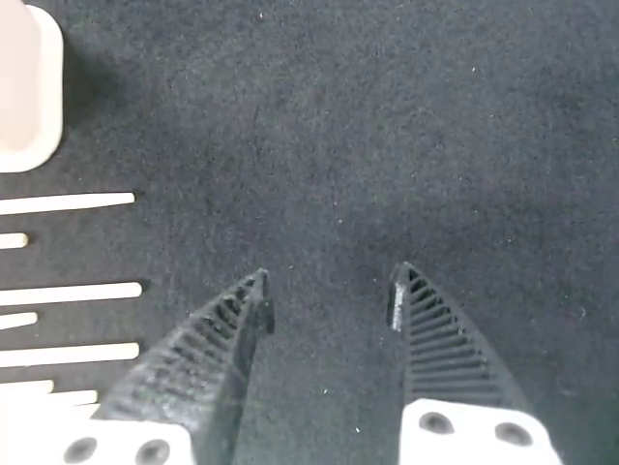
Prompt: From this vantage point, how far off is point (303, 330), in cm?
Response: 17.2

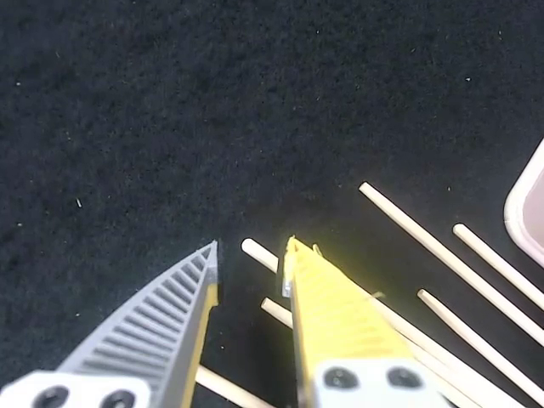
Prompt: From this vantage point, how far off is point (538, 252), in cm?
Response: 18.3

